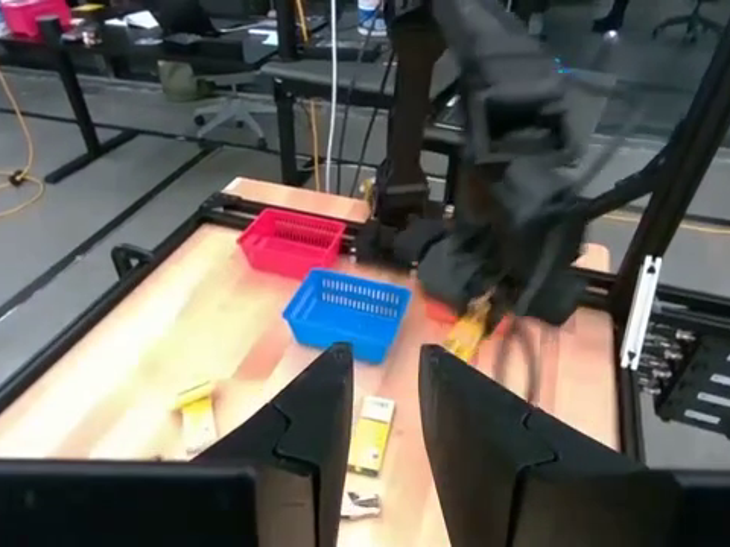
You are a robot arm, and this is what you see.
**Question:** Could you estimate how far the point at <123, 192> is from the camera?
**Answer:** The depth is 108.9 inches.

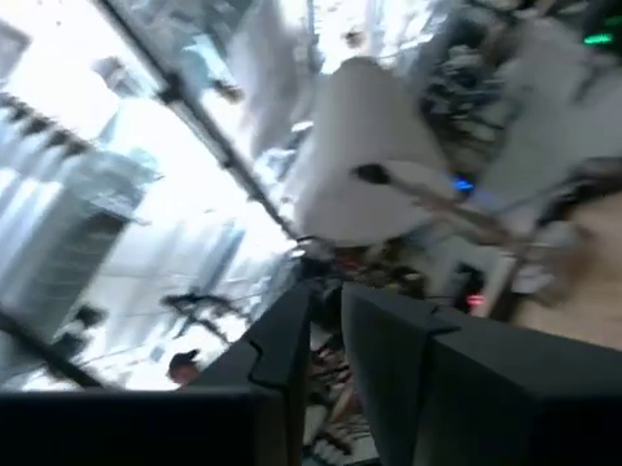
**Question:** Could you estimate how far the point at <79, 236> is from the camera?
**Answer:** The depth is 95.3 inches.

